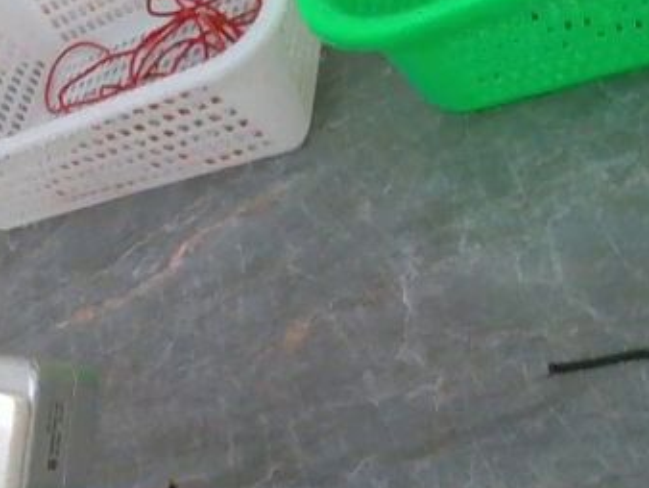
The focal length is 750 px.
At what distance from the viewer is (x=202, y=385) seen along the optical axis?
398 mm

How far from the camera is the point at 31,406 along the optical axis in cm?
20.0

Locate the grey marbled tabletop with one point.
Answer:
(417, 281)

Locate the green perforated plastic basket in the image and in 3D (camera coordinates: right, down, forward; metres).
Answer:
[609,31], at (0.120, -0.090, 0.346)

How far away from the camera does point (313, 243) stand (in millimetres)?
418

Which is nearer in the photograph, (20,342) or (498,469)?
(498,469)

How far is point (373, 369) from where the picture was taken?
1.173 feet

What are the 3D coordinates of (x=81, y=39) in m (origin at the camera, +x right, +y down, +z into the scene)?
(-0.214, -0.180, 0.657)

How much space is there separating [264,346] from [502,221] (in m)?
0.134

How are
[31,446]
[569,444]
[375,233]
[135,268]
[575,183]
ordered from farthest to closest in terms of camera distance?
1. [135,268]
2. [375,233]
3. [575,183]
4. [569,444]
5. [31,446]

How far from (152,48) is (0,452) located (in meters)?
0.457

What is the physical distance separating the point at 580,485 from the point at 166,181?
1.034 feet

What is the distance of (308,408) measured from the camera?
0.361 m

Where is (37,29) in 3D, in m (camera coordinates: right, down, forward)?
(-0.252, -0.188, 0.649)

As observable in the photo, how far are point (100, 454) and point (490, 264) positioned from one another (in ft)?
0.762

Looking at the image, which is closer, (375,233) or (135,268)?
(375,233)

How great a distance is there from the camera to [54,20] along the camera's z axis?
25.65 inches

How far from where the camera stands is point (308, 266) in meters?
0.411

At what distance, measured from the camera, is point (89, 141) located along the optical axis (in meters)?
0.430
